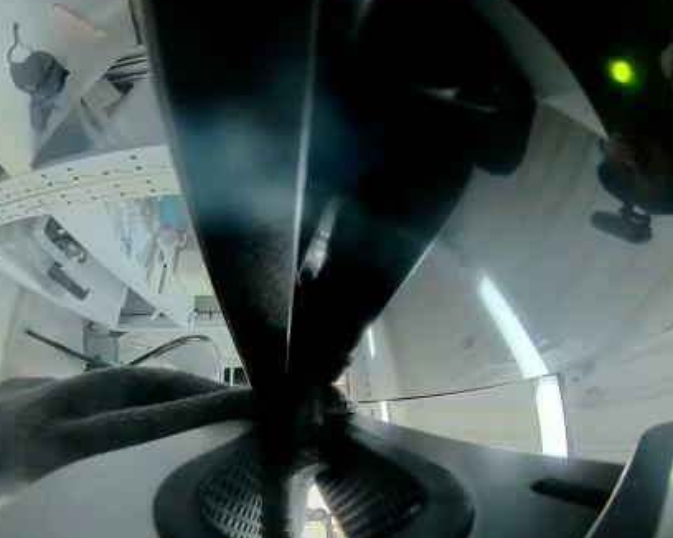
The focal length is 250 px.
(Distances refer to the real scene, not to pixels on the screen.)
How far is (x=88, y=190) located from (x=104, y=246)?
240mm

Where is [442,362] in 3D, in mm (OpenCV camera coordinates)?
(1248, 1052, 2698)

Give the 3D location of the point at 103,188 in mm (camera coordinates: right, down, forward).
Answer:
(-420, -159, 336)

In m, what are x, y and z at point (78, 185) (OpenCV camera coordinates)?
(-0.458, -0.165, 0.305)

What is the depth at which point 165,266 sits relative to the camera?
0.842m

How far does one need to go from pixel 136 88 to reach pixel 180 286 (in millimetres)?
831

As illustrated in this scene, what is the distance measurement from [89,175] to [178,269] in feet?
2.398

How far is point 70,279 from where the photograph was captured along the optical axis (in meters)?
0.509

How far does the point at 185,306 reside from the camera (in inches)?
43.31

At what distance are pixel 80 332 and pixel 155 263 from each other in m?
0.878

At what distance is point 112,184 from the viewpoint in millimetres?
336

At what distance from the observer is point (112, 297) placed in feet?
2.291

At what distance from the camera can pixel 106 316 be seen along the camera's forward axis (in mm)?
983

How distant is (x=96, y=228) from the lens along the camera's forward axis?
0.444m

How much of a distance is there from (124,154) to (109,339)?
4.321 ft

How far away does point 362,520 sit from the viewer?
0.221 ft

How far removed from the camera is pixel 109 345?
1.012 metres
